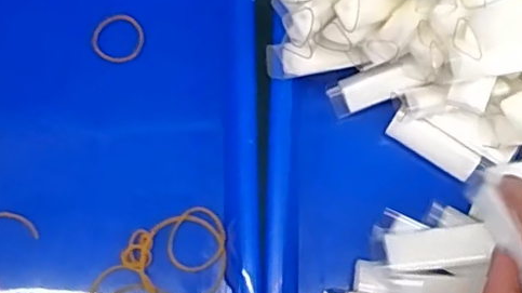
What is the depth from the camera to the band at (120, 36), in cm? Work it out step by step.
Edges: (90, 38), (145, 38)
Physical size across the line of sight ~ 3.6 cm
Apparent size = 145 - 90 = 55 px
Focal length ~ 610 px
Depth = focal length * physical size / apparent size = 610 * 3.6 / 55 = 39.9 cm
